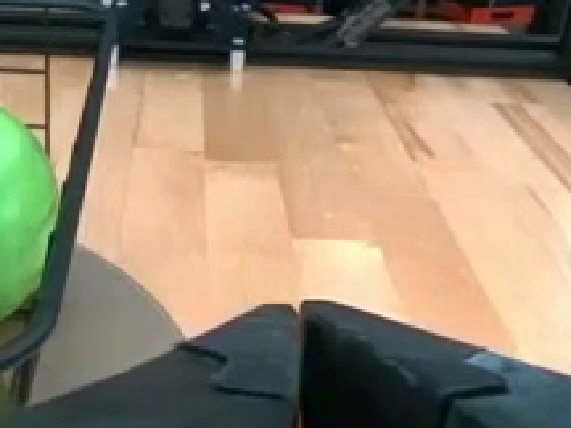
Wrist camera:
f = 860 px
Query: Could you estimate how far the spot at [413, 228] is from the camera (m)?
Result: About 0.529 m.
Query: Camera distance of the spot at [136, 77] (m)?
Result: About 0.721 m.
Query: Say which is more distant from the camera: the spot at [450, 220] or the spot at [413, 25].
Result: The spot at [413, 25].
